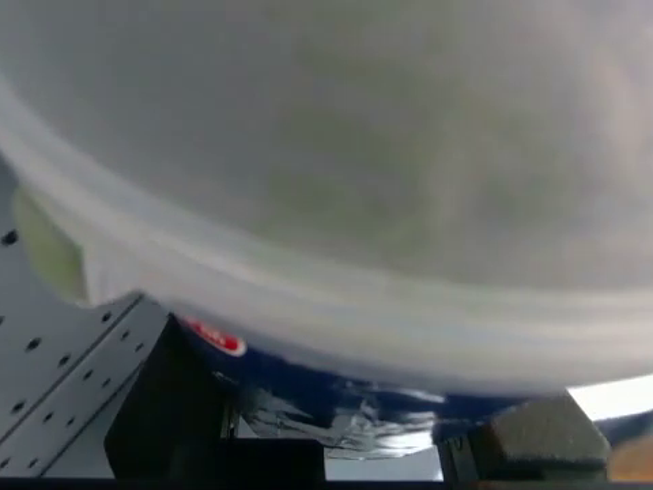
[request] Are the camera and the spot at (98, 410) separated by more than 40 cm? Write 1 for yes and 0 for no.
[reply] 0
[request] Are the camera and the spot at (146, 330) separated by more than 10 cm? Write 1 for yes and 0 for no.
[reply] 1
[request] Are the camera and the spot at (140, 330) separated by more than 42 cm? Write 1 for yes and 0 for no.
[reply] 0
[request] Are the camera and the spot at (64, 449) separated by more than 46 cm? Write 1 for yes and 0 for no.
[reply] 0
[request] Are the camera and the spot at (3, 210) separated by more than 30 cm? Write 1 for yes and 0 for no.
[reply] 0
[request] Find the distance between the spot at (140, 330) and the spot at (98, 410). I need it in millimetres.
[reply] That's roughly 52 mm.
